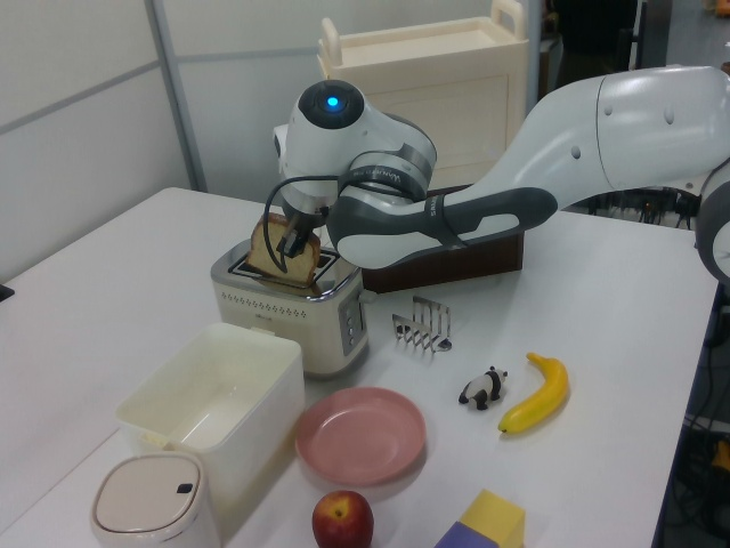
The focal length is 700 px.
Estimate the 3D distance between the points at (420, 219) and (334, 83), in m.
0.185
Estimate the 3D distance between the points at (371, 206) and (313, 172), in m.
0.099
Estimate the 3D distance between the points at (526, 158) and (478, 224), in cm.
8.0
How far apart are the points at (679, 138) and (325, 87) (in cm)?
36.4
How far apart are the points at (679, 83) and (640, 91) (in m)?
0.031
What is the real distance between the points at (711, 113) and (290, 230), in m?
0.550
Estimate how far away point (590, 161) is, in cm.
64.0
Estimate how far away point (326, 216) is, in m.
0.934
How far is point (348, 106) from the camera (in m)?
0.750
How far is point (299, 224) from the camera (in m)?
0.939
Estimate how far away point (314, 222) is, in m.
0.930
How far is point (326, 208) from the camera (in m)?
0.885
